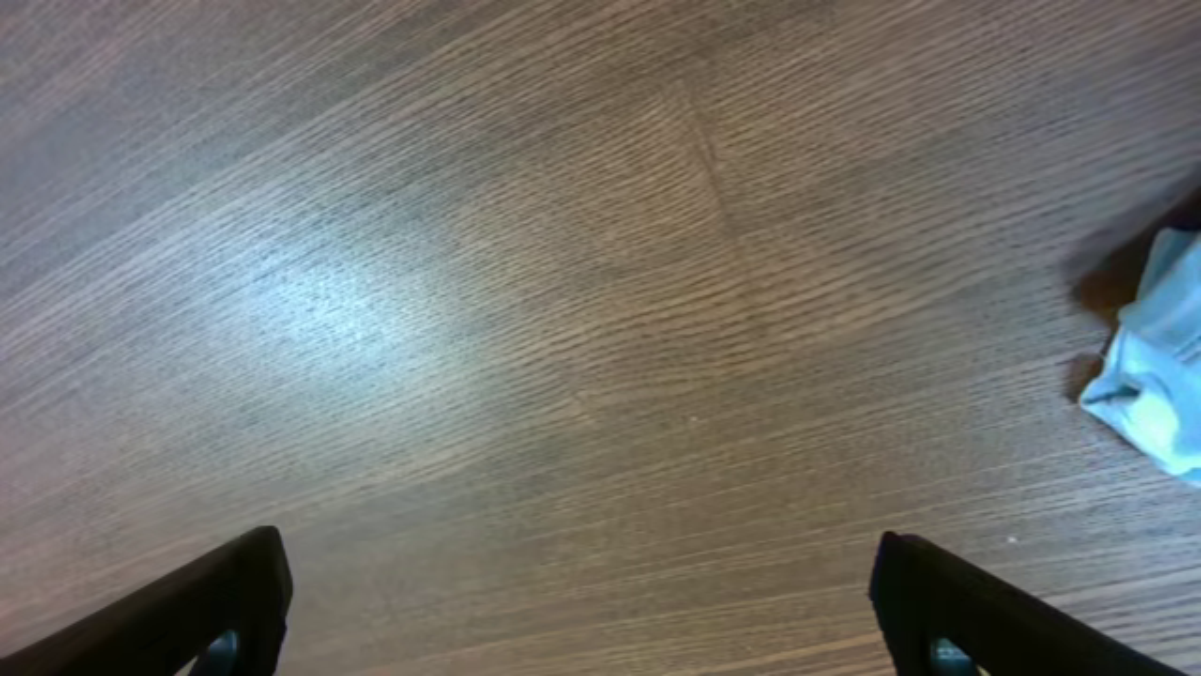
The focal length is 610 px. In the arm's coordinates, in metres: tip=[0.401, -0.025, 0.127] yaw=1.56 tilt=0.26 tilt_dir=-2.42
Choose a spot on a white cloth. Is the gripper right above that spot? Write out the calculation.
White cloth: pixel (1145, 393)
Spot straight below the gripper: (661, 345)
Gap right in the image ≈ 0.150 m
Gap up in the image ≈ -0.003 m
Image right, in the arm's axes = (cos(yaw), sin(yaw)) = (cos(1.56), sin(1.56)) = (0.011, 1.000)
Image up, in the arm's axes = (-sin(yaw), cos(yaw)) = (-1.000, 0.011)
Move = gap right × image right + gap up × image up = 0.150 × (0.011, 1.000) + (-0.003) × (-1.000, 0.011) = (0.005, 0.150) m
New position = tip + move = (0.401, -0.025) + (0.005, 0.150) = (0.406, 0.125) m
Length of the move = √(0.005² + 0.150²) = 0.150 m
Lined up (within 0.02 m)? 0.150 ≥ 0.02, so no
